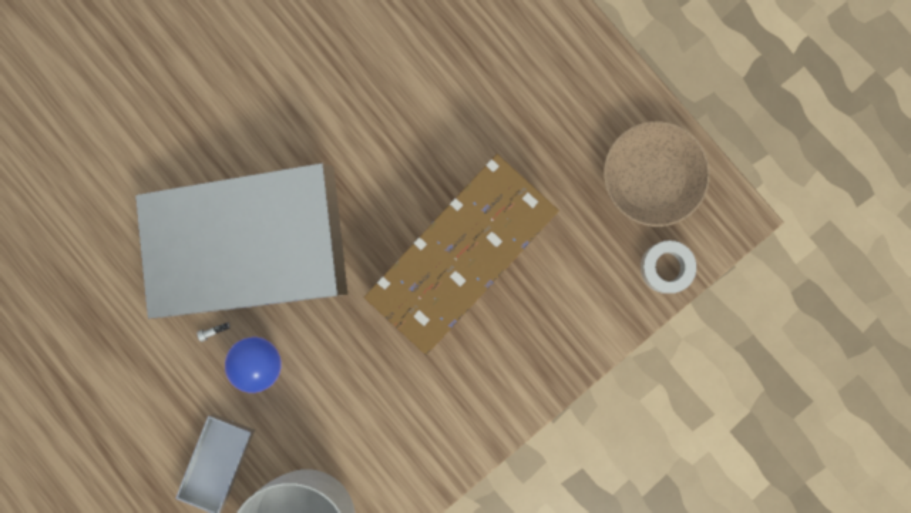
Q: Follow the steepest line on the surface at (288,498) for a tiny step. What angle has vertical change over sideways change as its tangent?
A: 0°
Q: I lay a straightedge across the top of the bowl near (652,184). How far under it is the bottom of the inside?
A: 2.2 cm
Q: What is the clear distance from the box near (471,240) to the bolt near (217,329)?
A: 15.2 cm
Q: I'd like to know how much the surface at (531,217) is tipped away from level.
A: 0°
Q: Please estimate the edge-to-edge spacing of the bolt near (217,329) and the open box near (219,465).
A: 7.7 cm
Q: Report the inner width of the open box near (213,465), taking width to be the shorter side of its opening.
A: 4.4 cm
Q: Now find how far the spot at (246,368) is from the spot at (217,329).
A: 7.4 cm
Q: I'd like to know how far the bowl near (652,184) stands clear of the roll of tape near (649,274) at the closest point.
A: 1.8 cm
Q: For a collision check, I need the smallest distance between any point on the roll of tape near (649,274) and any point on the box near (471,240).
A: 10.7 cm
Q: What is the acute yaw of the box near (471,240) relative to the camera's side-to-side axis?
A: 47°
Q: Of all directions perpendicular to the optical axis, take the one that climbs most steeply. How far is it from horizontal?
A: 3°
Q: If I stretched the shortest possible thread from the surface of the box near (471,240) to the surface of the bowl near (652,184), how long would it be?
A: 6.1 cm
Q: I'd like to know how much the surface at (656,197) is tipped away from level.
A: 0°
